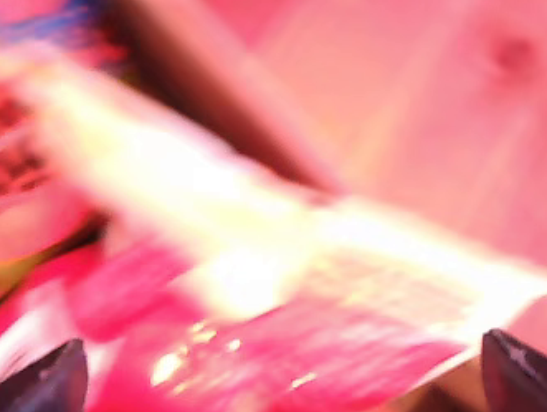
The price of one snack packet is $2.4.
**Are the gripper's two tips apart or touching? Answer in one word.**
Apart

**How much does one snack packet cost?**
$2.4

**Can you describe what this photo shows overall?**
It is a blurry, overexposed close-up with a strong pink tint. Shiny pink and white material fills the lower part, a pale wood-like surface lies at the upper right, and two dark gripper tips show at the bottom corners.

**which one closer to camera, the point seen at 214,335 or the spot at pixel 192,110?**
point seen at 214,335

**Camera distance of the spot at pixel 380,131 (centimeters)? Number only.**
25.0

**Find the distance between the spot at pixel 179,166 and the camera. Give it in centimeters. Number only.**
15.9

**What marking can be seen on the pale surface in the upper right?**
It has a darker round spot that looks like a knot in wood.

